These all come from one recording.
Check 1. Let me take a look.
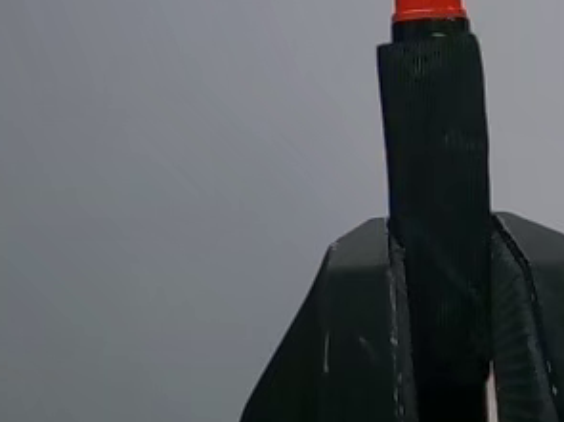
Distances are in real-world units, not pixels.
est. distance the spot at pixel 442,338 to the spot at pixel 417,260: 1 cm.
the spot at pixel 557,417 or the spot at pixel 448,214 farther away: The spot at pixel 448,214.
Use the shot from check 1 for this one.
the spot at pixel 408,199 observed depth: 9 cm.
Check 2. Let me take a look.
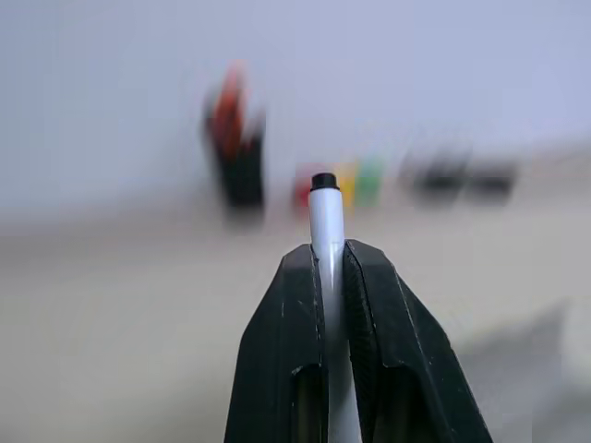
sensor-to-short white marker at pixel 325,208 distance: 10 cm.
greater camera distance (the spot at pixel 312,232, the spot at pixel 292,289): The spot at pixel 312,232.
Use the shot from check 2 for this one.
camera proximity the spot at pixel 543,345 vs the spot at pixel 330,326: The spot at pixel 330,326.
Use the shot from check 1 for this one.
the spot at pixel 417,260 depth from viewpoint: 9 cm.
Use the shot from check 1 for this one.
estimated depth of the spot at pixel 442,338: 9 cm.
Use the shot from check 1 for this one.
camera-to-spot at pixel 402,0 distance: 9 cm.
